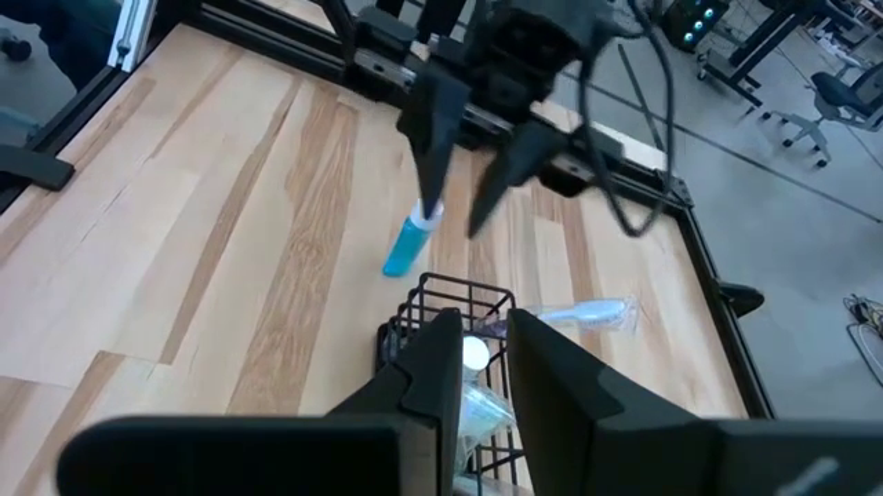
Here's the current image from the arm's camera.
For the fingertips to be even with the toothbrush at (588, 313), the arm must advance 156 millimetres.
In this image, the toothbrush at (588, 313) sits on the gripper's right.
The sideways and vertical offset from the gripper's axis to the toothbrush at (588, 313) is 82 millimetres to the right and 82 millimetres down.
